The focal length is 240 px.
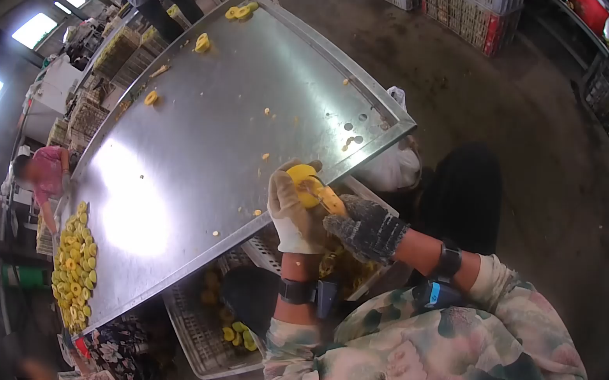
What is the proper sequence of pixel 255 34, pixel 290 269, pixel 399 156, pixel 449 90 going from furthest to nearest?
pixel 449 90, pixel 255 34, pixel 399 156, pixel 290 269

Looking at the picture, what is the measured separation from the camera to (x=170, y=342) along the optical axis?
0.851 m

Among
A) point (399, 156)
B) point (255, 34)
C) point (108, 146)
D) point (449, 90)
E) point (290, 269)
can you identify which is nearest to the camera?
point (290, 269)

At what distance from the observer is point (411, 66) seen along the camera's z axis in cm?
85.9

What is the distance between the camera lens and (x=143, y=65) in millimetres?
1595

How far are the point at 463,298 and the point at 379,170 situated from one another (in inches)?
15.77

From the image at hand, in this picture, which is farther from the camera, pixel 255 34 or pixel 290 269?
pixel 255 34

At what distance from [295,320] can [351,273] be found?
0.304m

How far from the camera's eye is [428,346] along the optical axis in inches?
7.94

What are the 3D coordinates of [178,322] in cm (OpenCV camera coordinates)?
(-44.6, 47.7, 67.1)

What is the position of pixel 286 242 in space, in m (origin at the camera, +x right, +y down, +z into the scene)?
(-0.025, 0.073, 0.325)

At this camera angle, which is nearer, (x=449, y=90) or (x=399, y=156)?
(x=399, y=156)

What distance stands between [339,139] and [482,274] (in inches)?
14.87

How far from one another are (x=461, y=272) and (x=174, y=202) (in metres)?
0.703

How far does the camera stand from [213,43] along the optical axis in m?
0.779

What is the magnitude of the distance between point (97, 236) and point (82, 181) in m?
0.504

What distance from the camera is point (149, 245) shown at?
62.8 cm

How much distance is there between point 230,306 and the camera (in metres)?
0.466

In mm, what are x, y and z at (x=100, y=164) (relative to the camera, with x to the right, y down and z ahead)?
(-1035, -130, 880)

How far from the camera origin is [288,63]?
1.958 feet

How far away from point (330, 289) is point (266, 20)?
0.863m

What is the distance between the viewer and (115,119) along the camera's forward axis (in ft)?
3.039

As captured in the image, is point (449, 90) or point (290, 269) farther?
point (449, 90)
